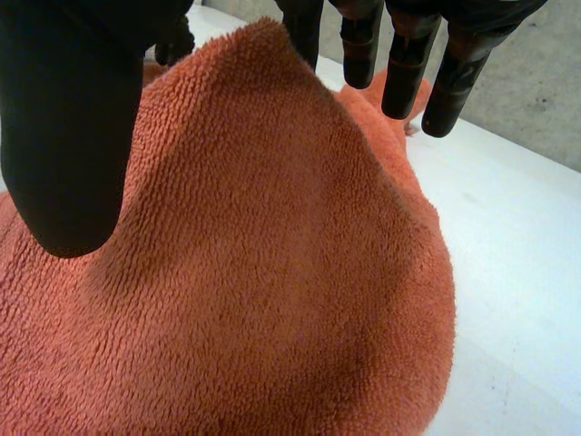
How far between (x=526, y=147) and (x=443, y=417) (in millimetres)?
603

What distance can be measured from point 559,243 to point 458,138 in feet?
0.857

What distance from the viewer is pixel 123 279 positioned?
0.112 meters

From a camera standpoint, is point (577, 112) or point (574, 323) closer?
point (574, 323)

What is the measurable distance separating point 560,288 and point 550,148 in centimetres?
42.7

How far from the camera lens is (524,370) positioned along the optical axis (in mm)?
199

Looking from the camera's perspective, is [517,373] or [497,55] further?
[497,55]

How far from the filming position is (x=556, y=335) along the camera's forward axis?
230 mm

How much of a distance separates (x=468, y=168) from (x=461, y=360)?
0.327 metres

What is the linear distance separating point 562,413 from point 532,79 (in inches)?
22.42

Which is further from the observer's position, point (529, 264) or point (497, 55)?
point (497, 55)

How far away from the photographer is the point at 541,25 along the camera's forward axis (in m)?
0.547

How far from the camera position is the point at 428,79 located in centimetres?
66.6

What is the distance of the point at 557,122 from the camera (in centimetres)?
57.6

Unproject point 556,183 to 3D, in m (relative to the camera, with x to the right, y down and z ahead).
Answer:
(0.381, -0.044, 0.503)

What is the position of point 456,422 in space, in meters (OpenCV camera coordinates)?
(0.077, 0.095, 0.161)

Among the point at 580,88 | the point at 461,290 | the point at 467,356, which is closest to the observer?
the point at 467,356

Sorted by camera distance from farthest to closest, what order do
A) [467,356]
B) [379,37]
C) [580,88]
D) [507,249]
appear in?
[379,37]
[580,88]
[507,249]
[467,356]

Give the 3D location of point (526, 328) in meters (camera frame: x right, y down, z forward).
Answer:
(0.154, 0.073, 0.228)

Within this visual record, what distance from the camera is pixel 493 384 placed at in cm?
18.6

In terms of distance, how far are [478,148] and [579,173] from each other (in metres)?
0.194

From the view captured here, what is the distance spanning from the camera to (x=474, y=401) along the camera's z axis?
173 millimetres

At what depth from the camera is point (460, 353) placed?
7.72 inches
